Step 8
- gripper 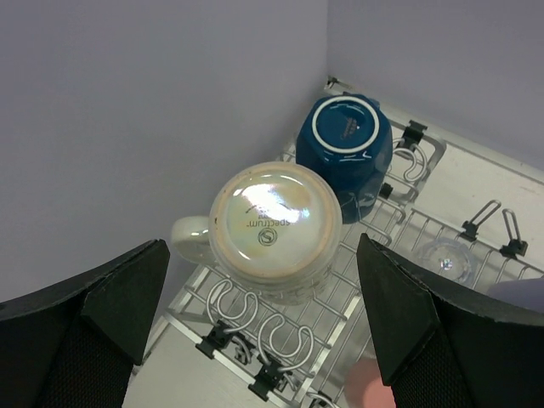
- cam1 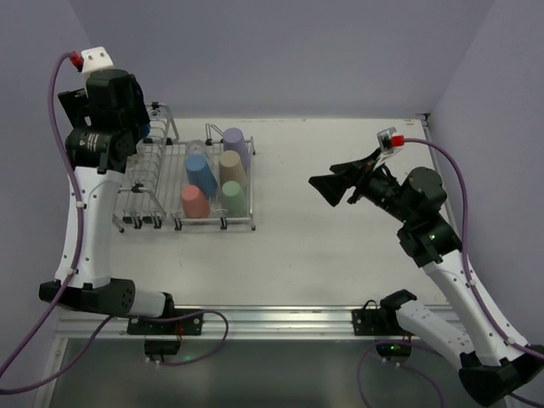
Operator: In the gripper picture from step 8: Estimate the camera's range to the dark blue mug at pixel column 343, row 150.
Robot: It's roughly 0.23 m from the lens.
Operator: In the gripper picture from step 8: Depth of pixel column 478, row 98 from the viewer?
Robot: It's roughly 0.54 m from the lens.
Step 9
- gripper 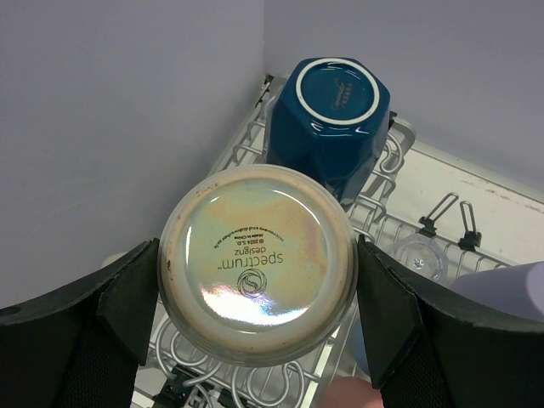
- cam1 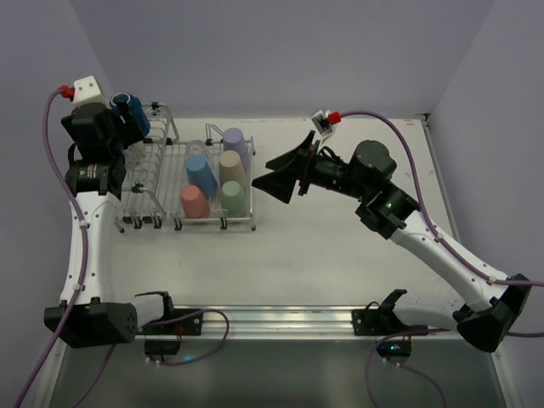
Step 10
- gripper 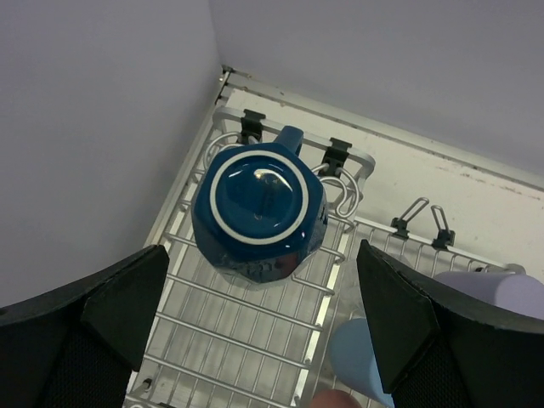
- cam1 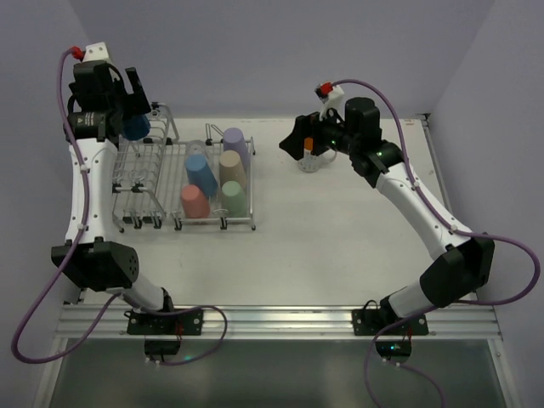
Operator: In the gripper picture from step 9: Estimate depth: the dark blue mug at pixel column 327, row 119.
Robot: 0.18 m, roughly.
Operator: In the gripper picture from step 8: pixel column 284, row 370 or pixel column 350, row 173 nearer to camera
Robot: Pretty sure it's pixel column 350, row 173.
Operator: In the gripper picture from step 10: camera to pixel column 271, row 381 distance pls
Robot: Maybe 0.45 m.
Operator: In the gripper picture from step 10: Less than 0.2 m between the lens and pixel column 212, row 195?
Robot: yep
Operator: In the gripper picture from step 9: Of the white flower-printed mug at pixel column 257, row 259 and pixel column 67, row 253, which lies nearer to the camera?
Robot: The white flower-printed mug at pixel column 257, row 259 is closer.
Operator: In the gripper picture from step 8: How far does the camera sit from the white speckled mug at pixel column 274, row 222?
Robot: The white speckled mug at pixel column 274, row 222 sits about 0.21 m away.
